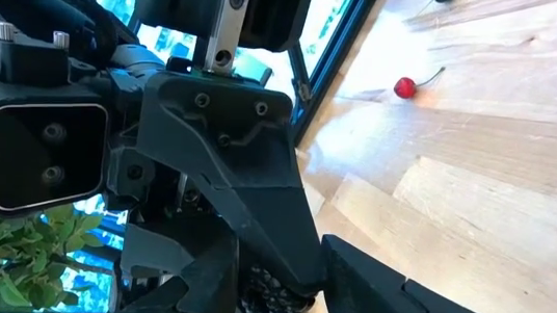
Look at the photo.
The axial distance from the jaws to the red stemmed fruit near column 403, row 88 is 291 mm.
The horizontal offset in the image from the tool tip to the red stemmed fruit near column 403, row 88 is 159 mm to the right.
